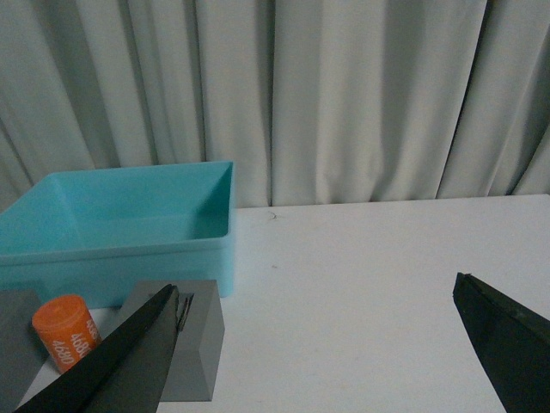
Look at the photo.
### Say someone nudges the gray cube at pixel (x=23, y=353) straight away from the middle of the picture. Would it slide right or left?
Left.

### With pixel columns counted from the left edge, is the centre column minus the small orange cylinder at pixel (x=64, y=324)'s column positive or negative?
Positive.

### Do you agree or disagree: the gripper isn't to the right of the gray cube at pixel (x=23, y=353) in the wrist camera image.
Disagree.

